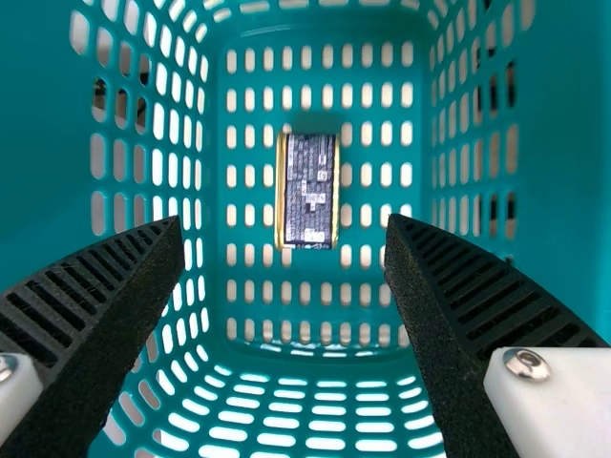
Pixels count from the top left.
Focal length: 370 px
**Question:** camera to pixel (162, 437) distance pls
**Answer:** 0.247 m

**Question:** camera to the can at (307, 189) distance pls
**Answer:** 0.299 m

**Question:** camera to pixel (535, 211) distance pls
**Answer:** 0.181 m

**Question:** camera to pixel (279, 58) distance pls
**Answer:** 0.353 m

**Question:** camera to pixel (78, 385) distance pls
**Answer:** 0.077 m

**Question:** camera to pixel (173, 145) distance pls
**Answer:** 0.294 m

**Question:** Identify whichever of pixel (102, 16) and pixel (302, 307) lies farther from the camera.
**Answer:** Pixel (302, 307)

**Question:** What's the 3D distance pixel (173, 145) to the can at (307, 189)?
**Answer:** 0.112 m

